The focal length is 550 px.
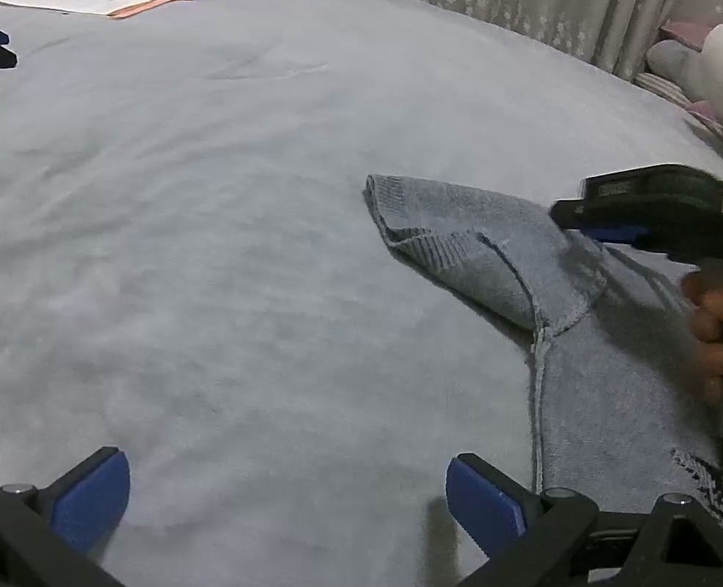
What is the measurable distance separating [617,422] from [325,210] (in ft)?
0.583

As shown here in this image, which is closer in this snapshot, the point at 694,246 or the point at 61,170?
the point at 694,246

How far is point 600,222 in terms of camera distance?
0.265 m

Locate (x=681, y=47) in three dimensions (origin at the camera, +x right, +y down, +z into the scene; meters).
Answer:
(1.356, -1.025, 1.807)

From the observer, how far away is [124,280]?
0.205 metres

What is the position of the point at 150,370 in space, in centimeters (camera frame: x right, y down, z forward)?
(-7.1, 2.6, 17.3)

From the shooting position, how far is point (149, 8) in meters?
0.650

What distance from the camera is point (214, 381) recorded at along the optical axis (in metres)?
0.176

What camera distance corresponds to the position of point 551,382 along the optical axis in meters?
0.213

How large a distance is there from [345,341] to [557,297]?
0.392 ft

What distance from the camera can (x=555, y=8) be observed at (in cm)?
196.6

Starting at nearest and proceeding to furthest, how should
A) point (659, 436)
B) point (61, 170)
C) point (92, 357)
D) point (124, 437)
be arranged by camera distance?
point (124, 437), point (92, 357), point (659, 436), point (61, 170)

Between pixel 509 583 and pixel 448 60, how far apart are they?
0.743m

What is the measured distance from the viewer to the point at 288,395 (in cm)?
18.0

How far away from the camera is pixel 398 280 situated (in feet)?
0.814

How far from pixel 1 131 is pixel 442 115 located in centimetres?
36.5

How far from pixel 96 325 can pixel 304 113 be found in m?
0.268

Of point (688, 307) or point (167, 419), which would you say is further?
point (688, 307)

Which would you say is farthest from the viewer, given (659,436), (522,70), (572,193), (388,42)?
(522,70)

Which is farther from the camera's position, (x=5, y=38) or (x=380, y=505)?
(x=5, y=38)

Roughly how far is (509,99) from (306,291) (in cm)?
49.5

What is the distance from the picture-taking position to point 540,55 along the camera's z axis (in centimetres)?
102.9

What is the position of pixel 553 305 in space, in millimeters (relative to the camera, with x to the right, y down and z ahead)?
(94, 5, 255)
